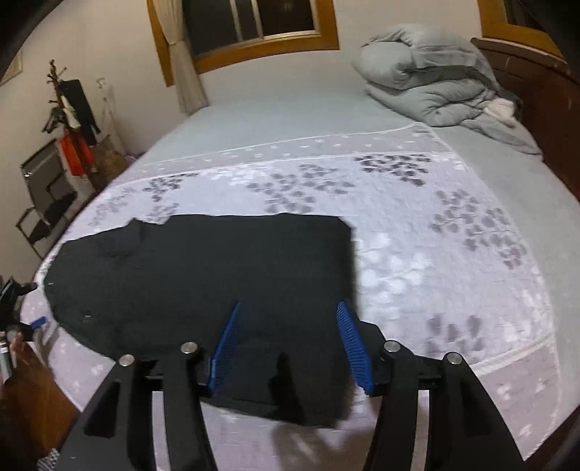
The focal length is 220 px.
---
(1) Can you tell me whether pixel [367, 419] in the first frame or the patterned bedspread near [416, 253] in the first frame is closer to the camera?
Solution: pixel [367, 419] in the first frame
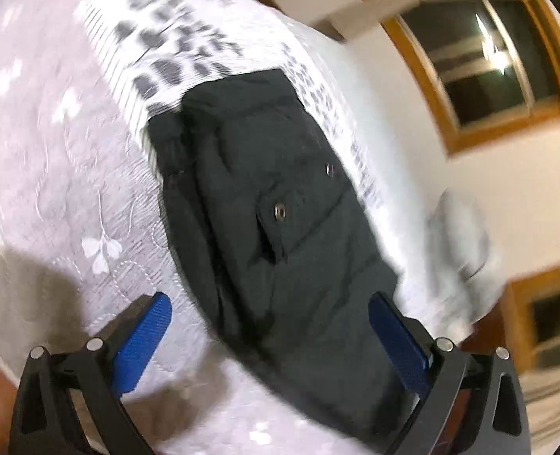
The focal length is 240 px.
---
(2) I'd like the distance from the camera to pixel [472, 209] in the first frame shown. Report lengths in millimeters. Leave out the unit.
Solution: 294
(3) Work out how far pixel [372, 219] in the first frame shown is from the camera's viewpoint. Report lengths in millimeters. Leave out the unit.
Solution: 322
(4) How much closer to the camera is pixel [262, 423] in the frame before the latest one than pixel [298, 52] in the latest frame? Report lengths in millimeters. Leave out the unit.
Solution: 276
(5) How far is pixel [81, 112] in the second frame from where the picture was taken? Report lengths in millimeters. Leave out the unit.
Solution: 103
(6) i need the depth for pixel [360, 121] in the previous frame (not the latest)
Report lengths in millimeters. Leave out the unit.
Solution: 701
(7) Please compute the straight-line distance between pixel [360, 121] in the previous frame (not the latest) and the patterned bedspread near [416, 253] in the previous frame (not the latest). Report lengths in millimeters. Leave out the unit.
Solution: 654
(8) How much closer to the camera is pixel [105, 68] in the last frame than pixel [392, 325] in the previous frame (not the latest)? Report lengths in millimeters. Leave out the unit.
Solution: 94
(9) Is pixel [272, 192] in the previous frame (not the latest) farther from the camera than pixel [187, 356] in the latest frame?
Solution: Yes.
